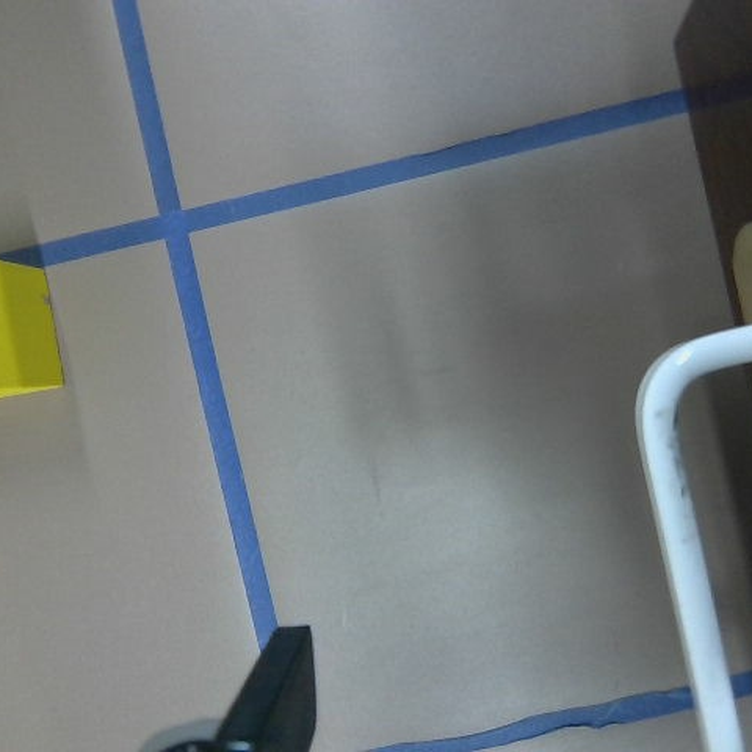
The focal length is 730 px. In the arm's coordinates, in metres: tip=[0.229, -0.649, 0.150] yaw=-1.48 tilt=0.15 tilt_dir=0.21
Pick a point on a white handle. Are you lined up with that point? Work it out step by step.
White handle: at (749, 343)
Going straight down, the gripper lands at: (514, 529)
Offset right in the image ~ 0.057 m
Offset up in the image ~ 0.066 m
Image right, in the arm's axes = (cos(yaw), sin(yaw)) = (cos(-1.48), sin(-1.48)) = (0.091, -0.996)
Image up, in the arm's axes = (-sin(yaw), cos(yaw)) = (0.996, 0.091)
Move = offset right * image right + offset up * image up = 0.057 * (0.091, -0.996) + 0.066 * (0.996, 0.091) = (0.071, -0.051) m
New position = tip + move = (0.229, -0.649) + (0.071, -0.051) = (0.300, -0.700) m
Length of the move = sqrt(0.071**2 + (-0.051)**2) = 0.087 m
Lined up (within 0.02 m)? 0.087 >= 0.02, so no
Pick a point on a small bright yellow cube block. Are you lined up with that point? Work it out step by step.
Small bright yellow cube block: at (11, 329)
Going straight down, the gripper lands at: (514, 529)
Offset right in the image ~ -0.194 m
Offset up in the image ~ 0.085 m
Image right, in the arm's axes = (cos(yaw), sin(yaw)) = (cos(-1.48), sin(-1.48)) = (0.091, -0.996)
Image up, in the arm's axes = (-sin(yaw), cos(yaw)) = (0.996, 0.091)
Move = offset right * image right + offset up * image up = -0.194 * (0.091, -0.996) + 0.085 * (0.996, 0.091) = (0.067, 0.201) m
New position = tip + move = (0.229, -0.649) + (0.067, 0.201) = (0.296, -0.448) m
Length of the move = sqrt(0.067**2 + 0.201**2) = 0.212 m
Lined up (within 0.02 m)? 0.212 >= 0.02, so no
